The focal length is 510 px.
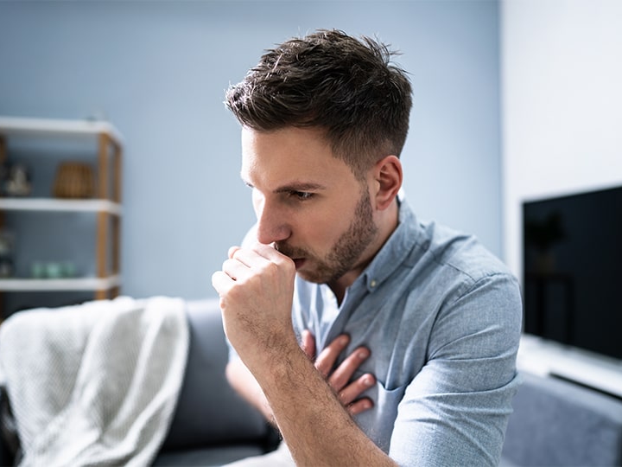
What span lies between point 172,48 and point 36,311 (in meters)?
1.92

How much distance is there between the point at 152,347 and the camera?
1569 millimetres

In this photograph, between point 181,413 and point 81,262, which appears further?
point 81,262

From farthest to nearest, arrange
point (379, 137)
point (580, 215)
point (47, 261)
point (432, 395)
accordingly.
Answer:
point (47, 261)
point (580, 215)
point (379, 137)
point (432, 395)

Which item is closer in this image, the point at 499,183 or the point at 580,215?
the point at 580,215

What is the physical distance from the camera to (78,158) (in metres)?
2.89

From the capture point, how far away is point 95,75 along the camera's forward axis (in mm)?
2917

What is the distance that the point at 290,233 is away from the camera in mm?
901

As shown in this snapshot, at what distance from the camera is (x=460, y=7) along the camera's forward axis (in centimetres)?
328

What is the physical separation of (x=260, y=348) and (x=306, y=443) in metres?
0.15

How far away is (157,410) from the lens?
1.50m

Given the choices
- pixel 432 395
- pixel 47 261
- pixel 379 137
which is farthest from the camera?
pixel 47 261

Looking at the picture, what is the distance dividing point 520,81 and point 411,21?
2.59 feet

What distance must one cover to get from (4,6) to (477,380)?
126 inches

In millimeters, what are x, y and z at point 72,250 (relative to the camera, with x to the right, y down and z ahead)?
(-1346, 95, 2883)

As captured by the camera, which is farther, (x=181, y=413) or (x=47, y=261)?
(x=47, y=261)

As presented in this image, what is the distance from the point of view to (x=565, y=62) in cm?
257

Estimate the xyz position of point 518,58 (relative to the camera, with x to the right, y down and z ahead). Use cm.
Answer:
(126, -106, 306)

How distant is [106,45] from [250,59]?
0.82 m

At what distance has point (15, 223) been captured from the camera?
283 cm

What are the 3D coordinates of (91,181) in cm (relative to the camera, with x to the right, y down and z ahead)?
(-115, -27, 266)

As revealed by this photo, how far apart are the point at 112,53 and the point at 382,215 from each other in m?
2.54

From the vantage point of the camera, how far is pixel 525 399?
5.17ft
